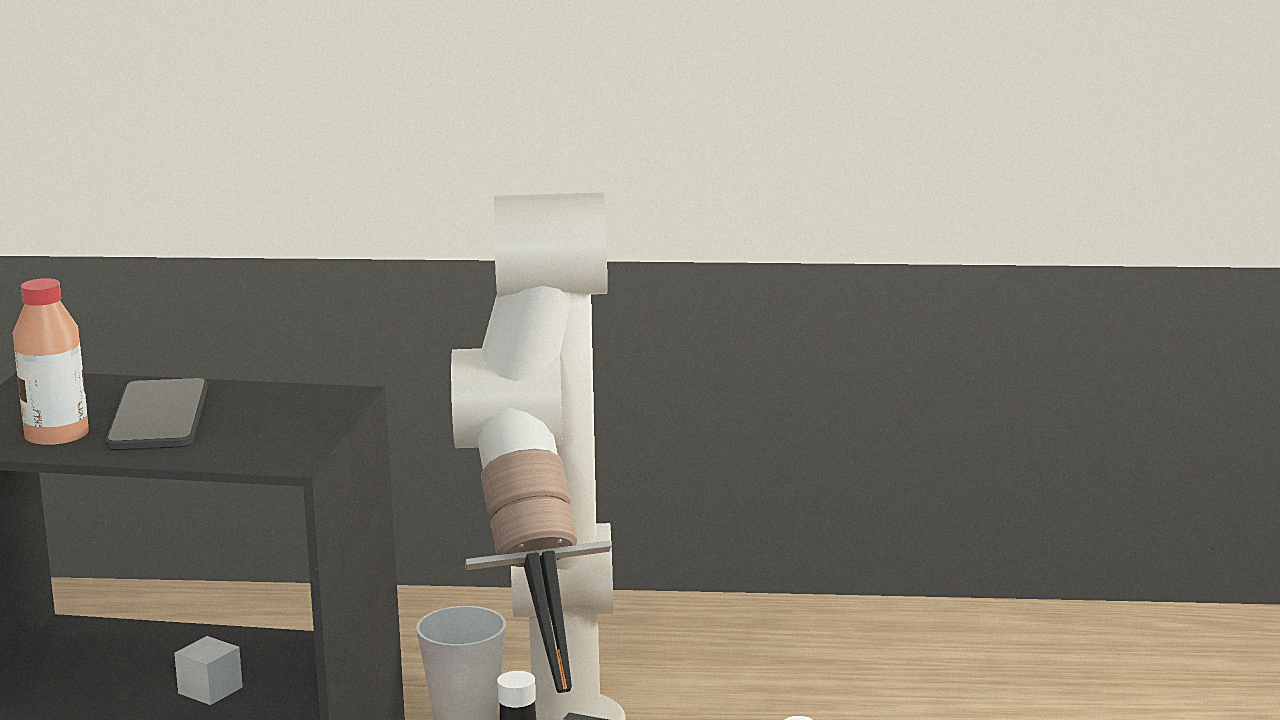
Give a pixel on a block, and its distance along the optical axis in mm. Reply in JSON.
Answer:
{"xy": [208, 670], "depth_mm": 1963}

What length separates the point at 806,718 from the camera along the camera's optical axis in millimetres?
2145

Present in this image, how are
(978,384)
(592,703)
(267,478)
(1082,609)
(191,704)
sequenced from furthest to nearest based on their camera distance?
(978,384) → (1082,609) → (592,703) → (191,704) → (267,478)

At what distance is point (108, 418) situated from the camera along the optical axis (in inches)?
76.78

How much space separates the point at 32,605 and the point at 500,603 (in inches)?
28.47

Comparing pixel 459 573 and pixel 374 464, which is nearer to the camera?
pixel 374 464

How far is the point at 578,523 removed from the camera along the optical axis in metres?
2.25

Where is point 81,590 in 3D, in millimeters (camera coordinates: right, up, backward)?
(-654, -270, -2763)

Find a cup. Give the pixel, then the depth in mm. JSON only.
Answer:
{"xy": [462, 661], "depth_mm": 2371}

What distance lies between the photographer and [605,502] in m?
5.00

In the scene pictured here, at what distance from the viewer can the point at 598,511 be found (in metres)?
4.96

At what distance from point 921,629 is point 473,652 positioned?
54.4 centimetres

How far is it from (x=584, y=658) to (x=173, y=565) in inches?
101.25

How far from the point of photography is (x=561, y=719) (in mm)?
2343

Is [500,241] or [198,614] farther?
[198,614]

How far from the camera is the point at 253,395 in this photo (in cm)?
199.5

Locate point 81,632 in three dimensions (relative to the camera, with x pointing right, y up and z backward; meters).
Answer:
(-0.499, -0.243, -2.107)

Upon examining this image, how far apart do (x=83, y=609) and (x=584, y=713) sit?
69.3cm

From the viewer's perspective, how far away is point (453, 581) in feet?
15.24
